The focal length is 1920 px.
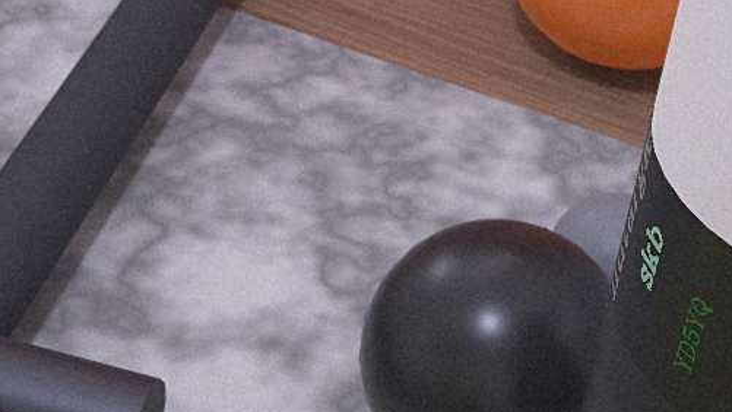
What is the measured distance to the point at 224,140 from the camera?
0.55 metres

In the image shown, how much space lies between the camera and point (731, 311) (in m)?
0.30

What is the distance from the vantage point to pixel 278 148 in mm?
552

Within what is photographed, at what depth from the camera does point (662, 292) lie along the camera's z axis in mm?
316

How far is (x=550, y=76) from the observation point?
0.59 meters
